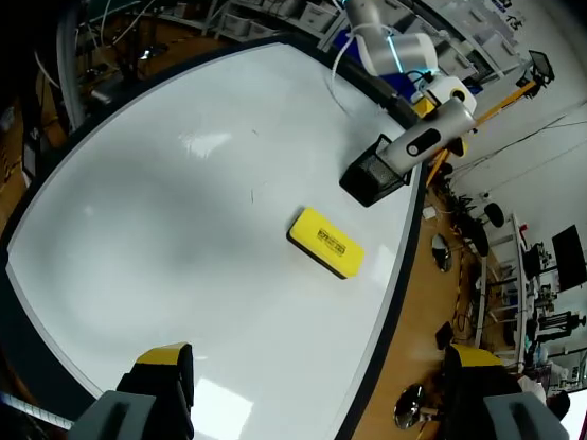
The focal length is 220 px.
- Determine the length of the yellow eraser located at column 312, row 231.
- It's about 10.9 centimeters long.
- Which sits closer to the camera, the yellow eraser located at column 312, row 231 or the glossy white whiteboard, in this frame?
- The glossy white whiteboard is closest.
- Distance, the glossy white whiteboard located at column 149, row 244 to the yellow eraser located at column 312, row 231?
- roughly 20.8 centimeters
